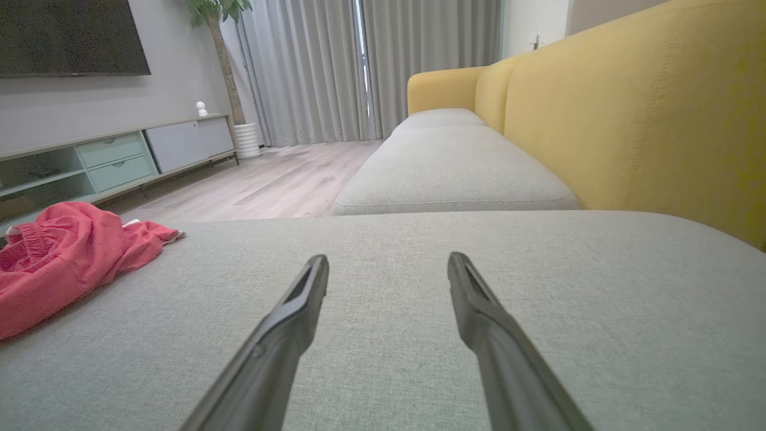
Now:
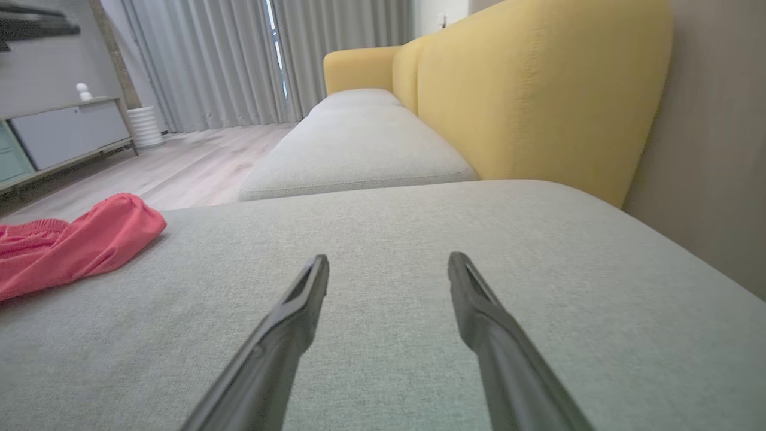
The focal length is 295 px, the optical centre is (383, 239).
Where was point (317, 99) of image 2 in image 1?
[397, 118]
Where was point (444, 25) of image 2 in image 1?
[536, 44]
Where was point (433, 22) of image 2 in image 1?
[524, 42]
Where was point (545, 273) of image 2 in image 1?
[698, 329]
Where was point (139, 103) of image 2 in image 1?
[243, 119]
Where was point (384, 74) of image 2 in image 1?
[467, 94]
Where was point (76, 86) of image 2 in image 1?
[196, 104]
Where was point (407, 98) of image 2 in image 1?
[493, 119]
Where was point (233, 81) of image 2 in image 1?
[323, 102]
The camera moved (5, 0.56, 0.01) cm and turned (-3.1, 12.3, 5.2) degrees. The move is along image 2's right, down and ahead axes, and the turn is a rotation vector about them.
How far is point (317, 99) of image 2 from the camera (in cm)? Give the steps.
Same point in image 1: (397, 118)
Lens distortion: small
Corrected for the turn = (397, 118) rotated by (3.1, -12.3, -5.2) degrees = (320, 99)
Shift in x = 320 - 317 = 3 px, too small to triangulate
Depth by eye ≈ 343.6 cm
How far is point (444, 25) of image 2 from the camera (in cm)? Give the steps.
Same point in image 1: (536, 44)
Lens distortion: small
Corrected for the turn = (536, 44) rotated by (3.1, -12.3, -5.2) degrees = (449, 27)
Shift in x = 449 - 444 = 5 px, too small to triangulate
Depth by eye ≈ 198.8 cm
